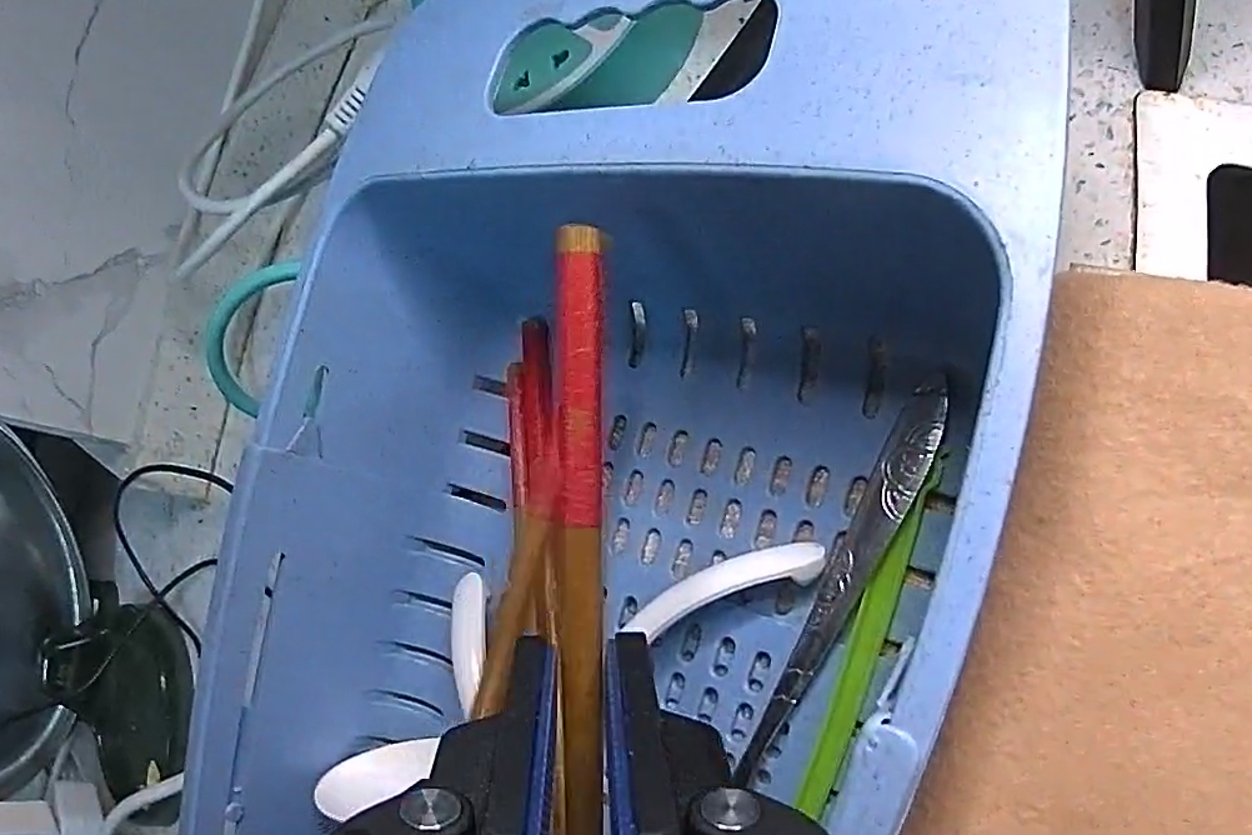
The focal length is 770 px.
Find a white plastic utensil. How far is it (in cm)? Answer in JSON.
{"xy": [799, 561], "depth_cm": 17.0}
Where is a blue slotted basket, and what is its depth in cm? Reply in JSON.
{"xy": [826, 234], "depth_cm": 13.0}
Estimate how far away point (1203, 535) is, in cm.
10.2
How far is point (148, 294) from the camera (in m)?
0.340
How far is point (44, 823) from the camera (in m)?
0.331
